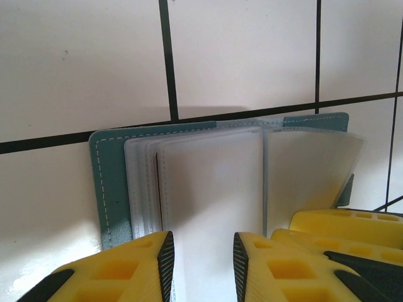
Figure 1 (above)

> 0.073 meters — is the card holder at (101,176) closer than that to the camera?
no
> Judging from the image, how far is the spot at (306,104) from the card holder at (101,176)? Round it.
roughly 0.13 meters
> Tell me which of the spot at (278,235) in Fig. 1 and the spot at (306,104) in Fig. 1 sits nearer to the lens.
the spot at (278,235) in Fig. 1
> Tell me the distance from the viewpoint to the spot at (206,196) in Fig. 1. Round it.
roughly 0.11 meters
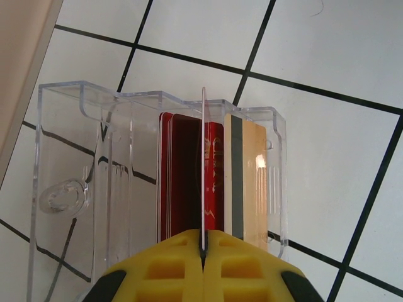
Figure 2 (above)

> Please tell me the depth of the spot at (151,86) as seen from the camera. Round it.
roughly 0.20 meters
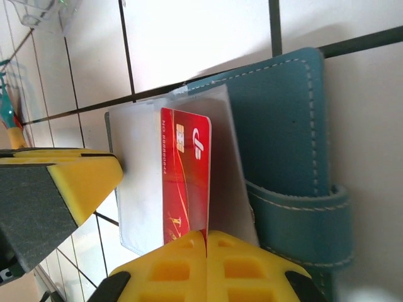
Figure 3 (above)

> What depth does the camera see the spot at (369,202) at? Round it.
roughly 0.08 meters
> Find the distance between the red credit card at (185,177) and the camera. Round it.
roughly 0.10 meters
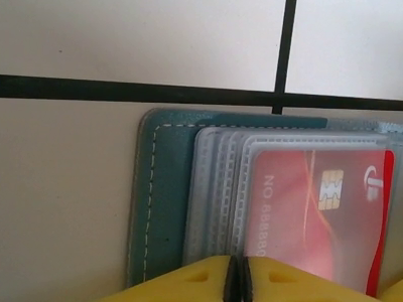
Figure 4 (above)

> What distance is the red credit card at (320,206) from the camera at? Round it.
roughly 0.10 meters
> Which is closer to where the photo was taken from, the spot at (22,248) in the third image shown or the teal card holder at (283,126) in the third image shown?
the teal card holder at (283,126) in the third image shown
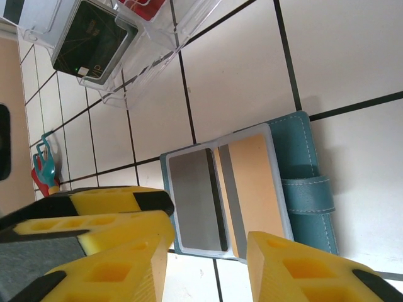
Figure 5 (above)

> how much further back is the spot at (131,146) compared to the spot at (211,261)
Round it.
roughly 0.07 meters
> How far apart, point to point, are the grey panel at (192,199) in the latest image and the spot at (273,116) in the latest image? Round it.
roughly 0.10 meters
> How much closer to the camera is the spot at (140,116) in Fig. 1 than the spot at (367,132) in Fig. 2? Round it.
0.04 meters
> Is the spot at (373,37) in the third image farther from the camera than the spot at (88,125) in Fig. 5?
no
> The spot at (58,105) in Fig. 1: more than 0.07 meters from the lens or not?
yes
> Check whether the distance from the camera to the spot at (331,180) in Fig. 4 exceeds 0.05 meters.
yes
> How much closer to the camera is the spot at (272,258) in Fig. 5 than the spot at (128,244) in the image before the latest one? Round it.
0.02 meters
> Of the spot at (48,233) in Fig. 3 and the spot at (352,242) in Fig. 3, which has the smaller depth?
the spot at (352,242) in Fig. 3
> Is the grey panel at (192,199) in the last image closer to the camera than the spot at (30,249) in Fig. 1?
no
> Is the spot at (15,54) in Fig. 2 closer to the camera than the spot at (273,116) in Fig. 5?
no
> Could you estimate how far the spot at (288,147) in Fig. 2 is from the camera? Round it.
roughly 0.16 meters
